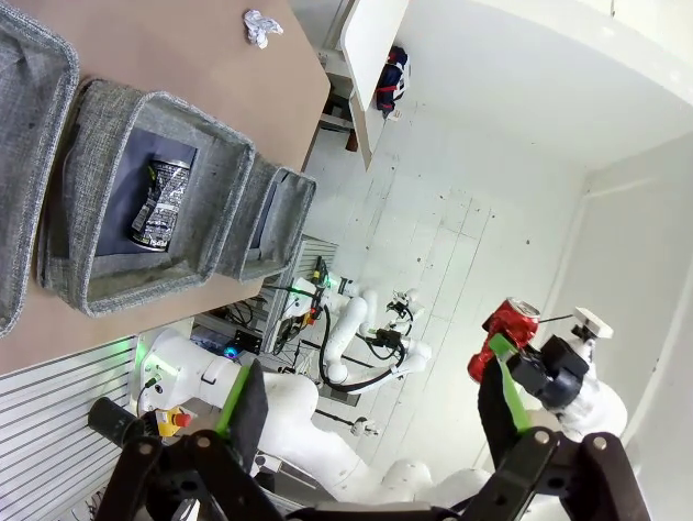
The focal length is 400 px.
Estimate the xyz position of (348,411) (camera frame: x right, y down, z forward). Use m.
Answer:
(0.019, 1.392, 3.510)

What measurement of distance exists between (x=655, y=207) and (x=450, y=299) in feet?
6.68

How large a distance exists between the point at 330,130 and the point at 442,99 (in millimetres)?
1087

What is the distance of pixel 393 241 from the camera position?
3695mm

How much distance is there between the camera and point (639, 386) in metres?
1.73

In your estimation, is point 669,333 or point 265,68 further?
point 669,333

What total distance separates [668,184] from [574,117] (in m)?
0.83

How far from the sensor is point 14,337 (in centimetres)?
30.4

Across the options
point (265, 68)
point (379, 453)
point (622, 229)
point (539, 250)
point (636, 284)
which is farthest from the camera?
point (379, 453)

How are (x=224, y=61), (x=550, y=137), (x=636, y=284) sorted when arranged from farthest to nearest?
(x=550, y=137)
(x=636, y=284)
(x=224, y=61)

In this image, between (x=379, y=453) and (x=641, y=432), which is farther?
(x=379, y=453)

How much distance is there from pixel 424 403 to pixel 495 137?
8.734ft

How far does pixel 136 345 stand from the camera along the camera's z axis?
0.78 metres

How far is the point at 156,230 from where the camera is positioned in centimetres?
44.5

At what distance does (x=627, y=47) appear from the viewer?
1405mm

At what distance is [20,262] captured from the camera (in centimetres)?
23.0

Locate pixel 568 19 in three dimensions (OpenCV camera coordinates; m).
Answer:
(1.083, -1.189, 1.486)

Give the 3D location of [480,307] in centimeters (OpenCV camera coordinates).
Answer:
(125.9, 43.6, 359.4)

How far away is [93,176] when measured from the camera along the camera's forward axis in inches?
11.24

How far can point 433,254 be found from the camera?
11.960ft

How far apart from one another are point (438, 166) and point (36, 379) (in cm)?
355.9

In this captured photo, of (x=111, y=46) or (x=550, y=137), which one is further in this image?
(x=550, y=137)

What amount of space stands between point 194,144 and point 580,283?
3.31 metres
